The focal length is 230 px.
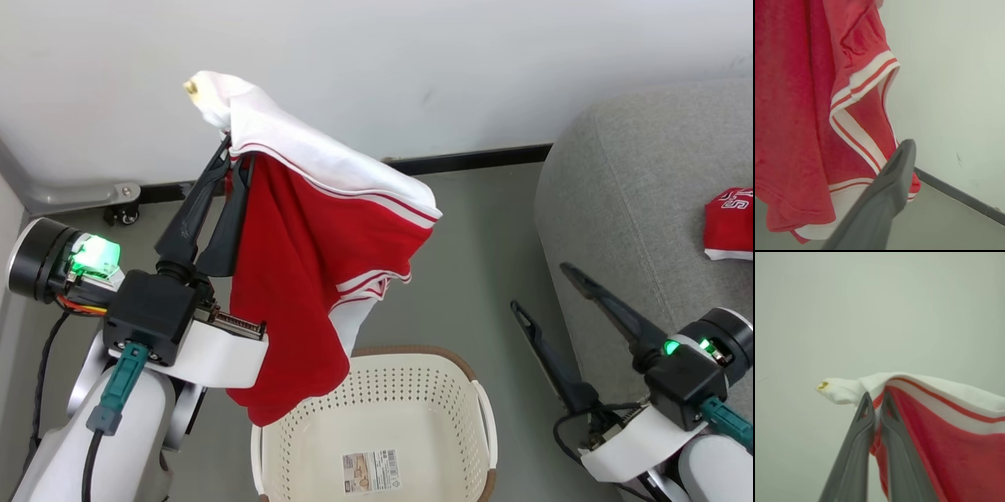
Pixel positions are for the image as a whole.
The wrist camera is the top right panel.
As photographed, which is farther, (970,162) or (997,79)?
(970,162)

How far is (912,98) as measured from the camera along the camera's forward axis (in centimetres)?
95.5

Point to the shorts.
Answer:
(786, 110)

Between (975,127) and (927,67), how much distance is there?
286 mm

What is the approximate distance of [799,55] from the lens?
20.7cm

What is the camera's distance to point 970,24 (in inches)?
28.69

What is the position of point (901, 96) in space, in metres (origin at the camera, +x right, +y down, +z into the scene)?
(0.087, -0.116, 0.996)

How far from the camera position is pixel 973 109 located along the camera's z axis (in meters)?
0.77

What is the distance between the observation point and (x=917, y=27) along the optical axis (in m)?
0.88

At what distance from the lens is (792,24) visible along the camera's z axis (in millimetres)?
202

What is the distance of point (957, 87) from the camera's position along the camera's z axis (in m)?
0.80

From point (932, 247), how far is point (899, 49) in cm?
74.6

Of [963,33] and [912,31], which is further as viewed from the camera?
[912,31]

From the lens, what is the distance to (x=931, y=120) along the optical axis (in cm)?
90.9

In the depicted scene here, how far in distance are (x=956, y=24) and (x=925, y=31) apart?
124mm

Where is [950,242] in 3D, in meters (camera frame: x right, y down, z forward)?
(0.238, 0.419, 0.759)

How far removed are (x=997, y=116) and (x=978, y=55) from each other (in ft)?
0.67

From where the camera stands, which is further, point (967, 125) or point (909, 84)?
point (909, 84)
